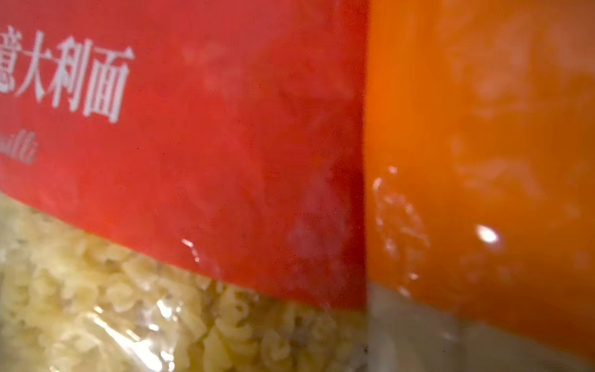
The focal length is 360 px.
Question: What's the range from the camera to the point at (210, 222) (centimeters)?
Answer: 6.9 cm from the camera.

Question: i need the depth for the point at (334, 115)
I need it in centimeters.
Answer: I'd say 6.8 cm.

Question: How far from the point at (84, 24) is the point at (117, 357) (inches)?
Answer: Around 2.7 in.

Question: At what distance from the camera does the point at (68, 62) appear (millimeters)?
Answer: It's roughly 72 mm from the lens.

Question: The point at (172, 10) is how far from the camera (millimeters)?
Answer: I'd say 68 mm.

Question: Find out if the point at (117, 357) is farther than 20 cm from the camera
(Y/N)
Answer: N

